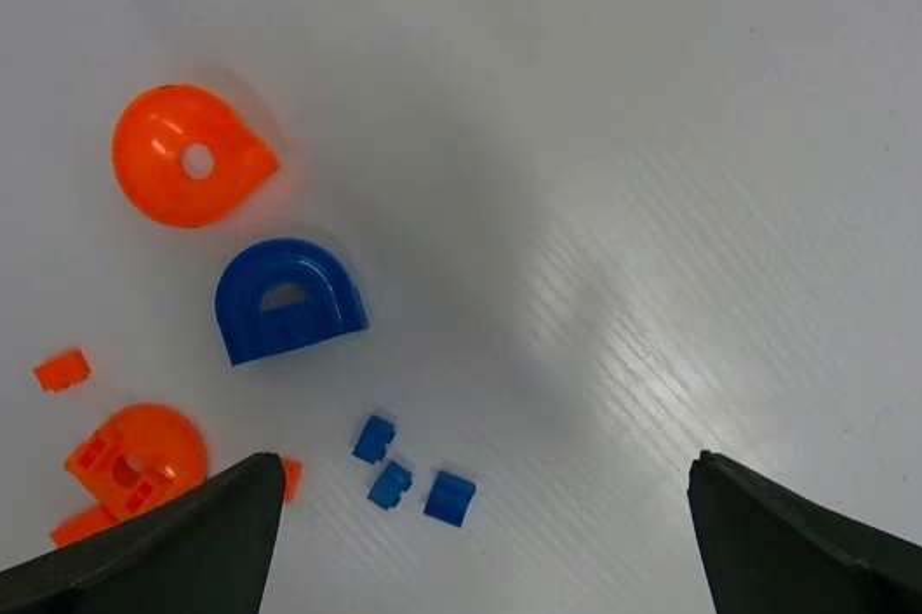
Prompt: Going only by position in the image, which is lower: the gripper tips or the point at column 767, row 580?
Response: the point at column 767, row 580

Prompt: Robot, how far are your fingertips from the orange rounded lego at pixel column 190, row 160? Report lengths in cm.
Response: 17cm

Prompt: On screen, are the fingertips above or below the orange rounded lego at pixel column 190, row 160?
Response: below

